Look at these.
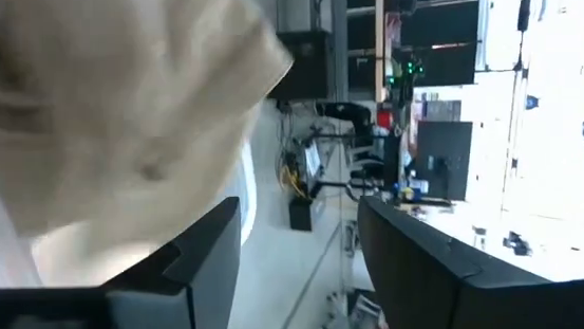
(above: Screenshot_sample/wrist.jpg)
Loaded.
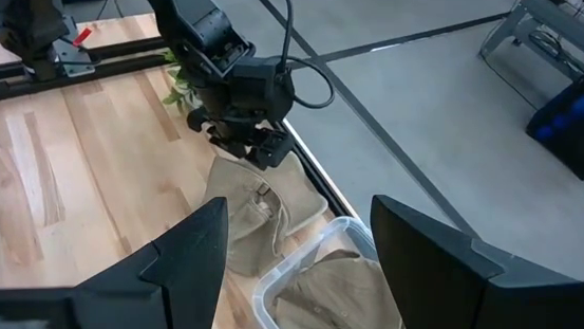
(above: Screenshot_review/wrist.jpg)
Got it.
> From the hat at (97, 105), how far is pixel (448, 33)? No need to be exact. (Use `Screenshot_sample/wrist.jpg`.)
4.1 metres.
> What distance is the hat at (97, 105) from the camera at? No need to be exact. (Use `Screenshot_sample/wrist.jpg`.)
0.2 metres.
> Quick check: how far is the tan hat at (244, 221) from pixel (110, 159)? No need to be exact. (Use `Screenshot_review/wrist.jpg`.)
0.3 metres.
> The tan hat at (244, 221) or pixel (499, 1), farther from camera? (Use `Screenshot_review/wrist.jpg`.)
Pixel (499, 1).
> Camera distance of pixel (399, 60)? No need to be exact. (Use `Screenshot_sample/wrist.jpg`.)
2.8 metres.
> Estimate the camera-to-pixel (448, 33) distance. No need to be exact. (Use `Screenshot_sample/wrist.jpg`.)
3.6 metres.
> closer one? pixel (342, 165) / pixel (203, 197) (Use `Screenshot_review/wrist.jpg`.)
Pixel (203, 197).
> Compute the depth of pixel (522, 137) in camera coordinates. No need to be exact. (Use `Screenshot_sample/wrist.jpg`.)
3.8 metres.
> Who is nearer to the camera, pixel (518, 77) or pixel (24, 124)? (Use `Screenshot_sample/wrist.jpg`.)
Pixel (24, 124).
